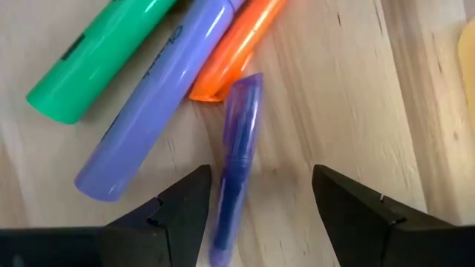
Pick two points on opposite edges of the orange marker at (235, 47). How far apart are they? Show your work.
Physical span ≈ 1.4 cm
Edge pixels: (222, 38), (250, 57)
Span in pixels = √((250 - 222)² + (57 - 38)²) = 34 px
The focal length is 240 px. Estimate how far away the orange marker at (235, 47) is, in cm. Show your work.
Depth = focal length × physical span / span in pixels = 240 × 1.4 / 34 = 9.9 cm
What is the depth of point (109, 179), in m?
0.084
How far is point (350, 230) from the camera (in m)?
0.076
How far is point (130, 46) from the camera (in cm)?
8.9
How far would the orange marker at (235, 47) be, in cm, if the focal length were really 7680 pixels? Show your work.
Depth = focal length × physical span / span in pixels = 7680 × 1.4 / 34 = 316.2 cm
